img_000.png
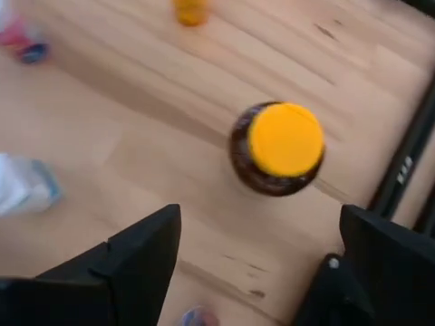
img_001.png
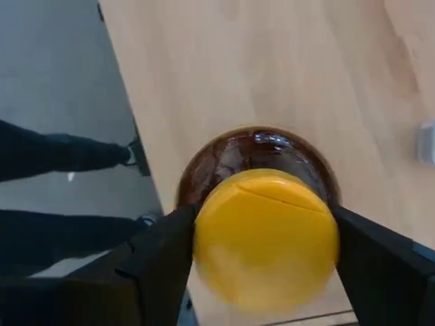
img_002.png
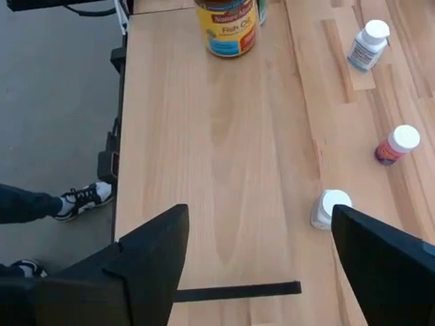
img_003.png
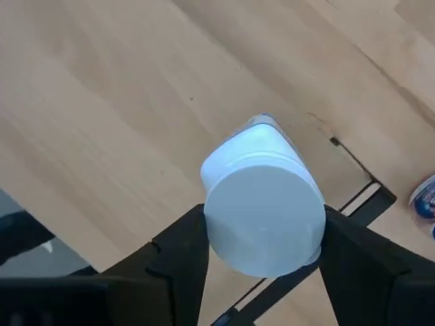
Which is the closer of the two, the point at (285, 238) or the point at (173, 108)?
point at (285, 238)

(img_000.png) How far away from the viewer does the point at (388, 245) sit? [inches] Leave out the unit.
2.9

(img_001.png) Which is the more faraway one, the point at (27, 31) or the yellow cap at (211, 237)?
point at (27, 31)

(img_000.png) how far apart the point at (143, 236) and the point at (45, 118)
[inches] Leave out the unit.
11.9

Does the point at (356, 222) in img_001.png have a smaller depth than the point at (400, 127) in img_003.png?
Yep

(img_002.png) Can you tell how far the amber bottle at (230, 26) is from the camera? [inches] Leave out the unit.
13.8

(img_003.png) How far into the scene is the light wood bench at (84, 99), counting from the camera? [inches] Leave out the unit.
8.1

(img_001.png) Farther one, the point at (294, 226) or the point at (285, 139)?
point at (285, 139)

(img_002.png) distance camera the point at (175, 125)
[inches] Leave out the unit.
15.0

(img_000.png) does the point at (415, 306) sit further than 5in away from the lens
Nope

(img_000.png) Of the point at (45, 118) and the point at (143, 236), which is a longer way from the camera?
point at (45, 118)

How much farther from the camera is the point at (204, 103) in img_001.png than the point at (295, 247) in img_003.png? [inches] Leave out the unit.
6.9

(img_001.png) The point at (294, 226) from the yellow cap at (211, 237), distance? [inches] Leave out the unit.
1.0

